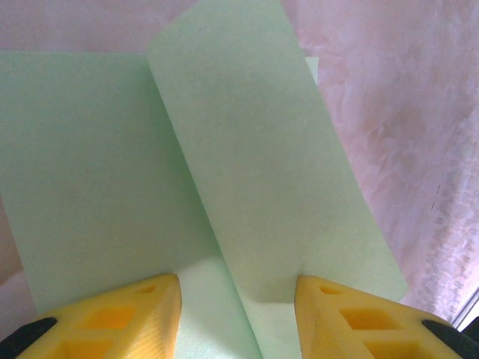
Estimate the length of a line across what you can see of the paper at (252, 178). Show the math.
True size ≈ 4.2 cm
Opposite edges: (202, 201), (337, 140)
Size in the image = √((337 - 202)² + (201 - 140)²) = 148 px
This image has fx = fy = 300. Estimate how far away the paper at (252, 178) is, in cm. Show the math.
Depth = focal length · true size / size in the image = 300 · 4.2 / 148 = 8.5 cm
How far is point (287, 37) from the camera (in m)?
0.073
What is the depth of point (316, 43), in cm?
10.6
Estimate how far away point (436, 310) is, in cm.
32.6
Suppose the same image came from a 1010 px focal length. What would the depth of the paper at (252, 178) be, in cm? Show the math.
Depth = focal length · true size / size in the image = 1010 · 4.2 / 148 = 28.7 cm
